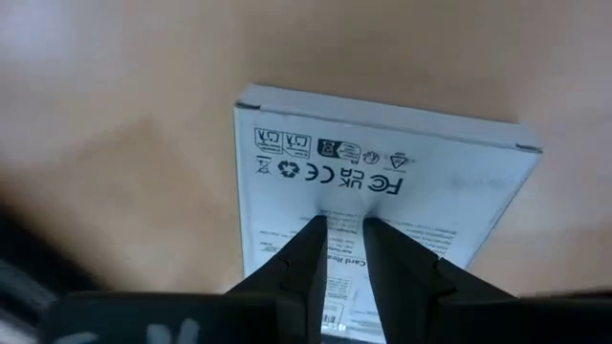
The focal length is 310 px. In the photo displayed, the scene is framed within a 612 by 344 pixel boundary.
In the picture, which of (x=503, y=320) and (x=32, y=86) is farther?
(x=32, y=86)

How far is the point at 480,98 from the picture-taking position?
0.283ft

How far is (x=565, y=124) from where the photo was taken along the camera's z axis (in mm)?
88

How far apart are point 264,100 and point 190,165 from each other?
0.044 m

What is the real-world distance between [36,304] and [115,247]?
0.178 ft

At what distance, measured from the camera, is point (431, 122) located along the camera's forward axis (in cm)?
8.6

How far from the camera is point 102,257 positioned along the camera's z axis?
0.507 ft

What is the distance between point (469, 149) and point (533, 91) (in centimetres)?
2.4

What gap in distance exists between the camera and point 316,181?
97mm

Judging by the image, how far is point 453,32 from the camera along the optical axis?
7.8cm

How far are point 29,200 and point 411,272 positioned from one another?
0.530ft

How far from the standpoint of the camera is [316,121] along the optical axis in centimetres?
8.4

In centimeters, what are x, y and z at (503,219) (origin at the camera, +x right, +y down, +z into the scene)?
(7.0, 1.6, 11.0)

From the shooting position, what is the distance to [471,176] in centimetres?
8.9

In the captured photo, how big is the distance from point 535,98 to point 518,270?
7.5 centimetres

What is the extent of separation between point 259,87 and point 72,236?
12.7cm

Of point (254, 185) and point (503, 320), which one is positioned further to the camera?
point (254, 185)

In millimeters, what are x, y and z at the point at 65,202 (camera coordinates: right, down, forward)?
(-106, 11, 133)

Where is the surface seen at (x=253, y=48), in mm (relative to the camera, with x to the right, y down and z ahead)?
(-15, -36, 86)

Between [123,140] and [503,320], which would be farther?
[123,140]

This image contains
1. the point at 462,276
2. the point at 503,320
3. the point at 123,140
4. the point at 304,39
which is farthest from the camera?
the point at 123,140

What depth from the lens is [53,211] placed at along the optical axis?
13.8 cm

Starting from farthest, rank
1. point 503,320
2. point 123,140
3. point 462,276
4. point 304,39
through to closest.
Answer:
point 123,140, point 304,39, point 462,276, point 503,320
